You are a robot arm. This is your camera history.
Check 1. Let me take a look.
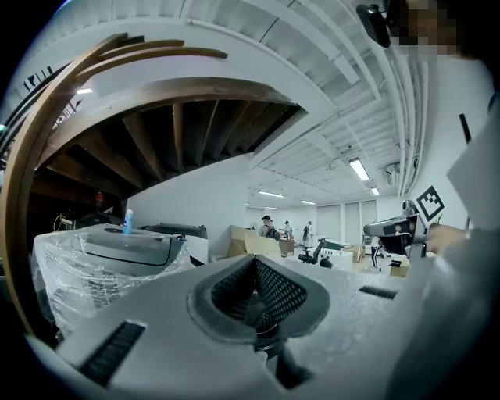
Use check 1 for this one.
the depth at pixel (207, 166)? 5.5ft
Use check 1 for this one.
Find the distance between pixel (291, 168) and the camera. 9.5ft
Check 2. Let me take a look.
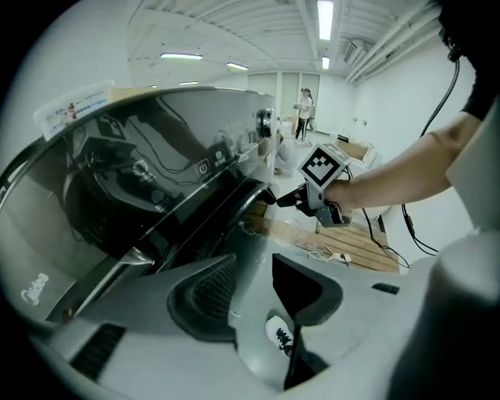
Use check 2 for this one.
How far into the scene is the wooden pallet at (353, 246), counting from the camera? 2.8ft
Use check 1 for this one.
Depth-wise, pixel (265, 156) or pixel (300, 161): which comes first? Pixel (265, 156)
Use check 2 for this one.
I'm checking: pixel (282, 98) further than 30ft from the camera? No
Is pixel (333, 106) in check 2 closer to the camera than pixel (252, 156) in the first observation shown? No
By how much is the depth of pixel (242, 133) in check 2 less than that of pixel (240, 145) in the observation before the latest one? 5.3ft
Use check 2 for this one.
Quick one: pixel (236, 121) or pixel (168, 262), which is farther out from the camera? Pixel (236, 121)
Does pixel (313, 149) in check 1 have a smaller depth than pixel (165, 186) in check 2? No
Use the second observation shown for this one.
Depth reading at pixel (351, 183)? 0.6ft
